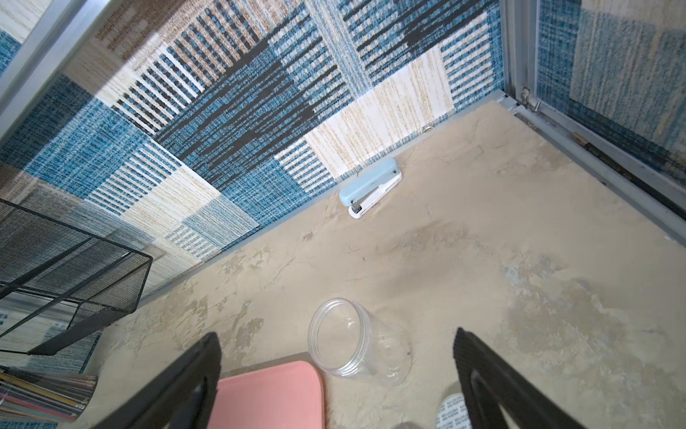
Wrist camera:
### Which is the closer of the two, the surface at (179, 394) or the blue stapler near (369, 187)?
The surface at (179, 394)

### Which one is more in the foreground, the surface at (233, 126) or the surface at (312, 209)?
The surface at (233, 126)

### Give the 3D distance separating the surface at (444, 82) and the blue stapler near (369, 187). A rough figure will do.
214 mm

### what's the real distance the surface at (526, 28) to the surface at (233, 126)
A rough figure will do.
468 mm

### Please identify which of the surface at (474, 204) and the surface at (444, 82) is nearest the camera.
The surface at (474, 204)

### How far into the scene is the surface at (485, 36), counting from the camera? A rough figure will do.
366 mm

